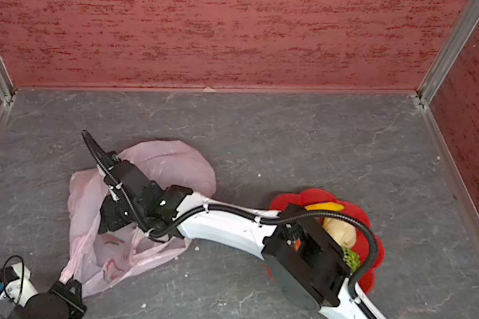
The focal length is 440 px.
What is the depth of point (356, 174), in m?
1.070
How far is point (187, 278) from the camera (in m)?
0.901
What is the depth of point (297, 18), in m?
1.082
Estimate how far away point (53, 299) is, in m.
0.595
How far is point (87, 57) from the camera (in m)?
1.183
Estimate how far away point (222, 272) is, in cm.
91.2
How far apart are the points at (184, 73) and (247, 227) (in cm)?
67.8
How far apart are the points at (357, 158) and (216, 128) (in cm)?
36.3
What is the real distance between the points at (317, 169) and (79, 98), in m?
0.668
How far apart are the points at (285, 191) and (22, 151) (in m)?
0.656
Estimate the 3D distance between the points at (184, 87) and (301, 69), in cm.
33.2
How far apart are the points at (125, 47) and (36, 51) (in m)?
0.243
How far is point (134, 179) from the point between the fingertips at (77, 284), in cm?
21.5
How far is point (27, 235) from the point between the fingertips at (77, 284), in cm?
25.1
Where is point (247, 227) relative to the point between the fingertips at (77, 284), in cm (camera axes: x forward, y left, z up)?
-15.0, -28.3, 13.3
